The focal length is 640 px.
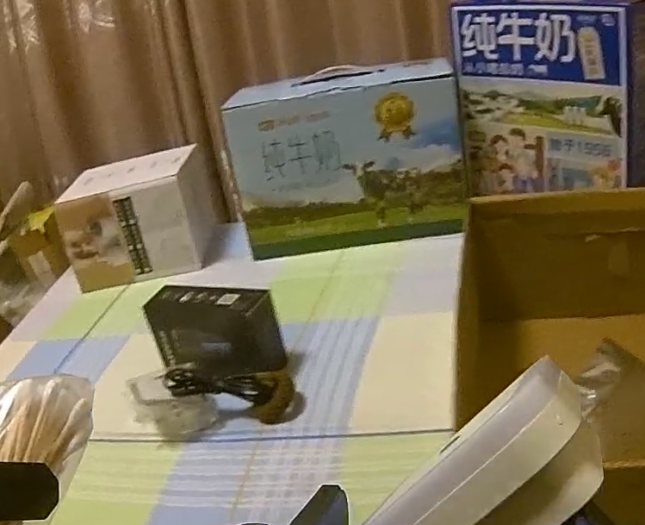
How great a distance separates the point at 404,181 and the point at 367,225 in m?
0.073

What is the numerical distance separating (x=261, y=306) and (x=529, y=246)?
24.6 centimetres

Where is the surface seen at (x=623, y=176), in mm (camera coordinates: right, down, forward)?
(335, -105, 672)

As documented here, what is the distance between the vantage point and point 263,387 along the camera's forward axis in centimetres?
54.2

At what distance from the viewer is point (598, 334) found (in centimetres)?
55.0

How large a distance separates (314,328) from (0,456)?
0.484 m

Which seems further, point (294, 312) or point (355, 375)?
point (294, 312)

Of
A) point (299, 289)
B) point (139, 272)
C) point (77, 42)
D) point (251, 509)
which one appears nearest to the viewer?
point (251, 509)

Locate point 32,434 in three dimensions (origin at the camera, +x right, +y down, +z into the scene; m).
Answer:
(-0.104, 0.055, 0.205)

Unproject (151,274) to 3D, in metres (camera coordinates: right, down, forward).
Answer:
(-0.233, 0.012, 0.854)

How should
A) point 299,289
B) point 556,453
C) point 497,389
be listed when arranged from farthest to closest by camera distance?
point 299,289 > point 497,389 > point 556,453

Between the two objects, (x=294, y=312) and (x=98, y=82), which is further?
(x=98, y=82)

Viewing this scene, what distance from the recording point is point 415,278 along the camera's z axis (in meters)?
0.720

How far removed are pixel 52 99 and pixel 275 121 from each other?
1.357 metres

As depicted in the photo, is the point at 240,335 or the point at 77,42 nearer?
the point at 240,335

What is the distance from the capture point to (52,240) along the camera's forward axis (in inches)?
52.84

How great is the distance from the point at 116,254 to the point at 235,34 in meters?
1.043

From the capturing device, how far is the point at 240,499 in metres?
0.468

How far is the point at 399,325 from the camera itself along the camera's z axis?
2.104 ft

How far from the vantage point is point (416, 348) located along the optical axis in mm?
598

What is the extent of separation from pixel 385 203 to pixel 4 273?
988 mm

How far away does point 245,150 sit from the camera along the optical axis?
774mm

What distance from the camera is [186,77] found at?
5.541 feet
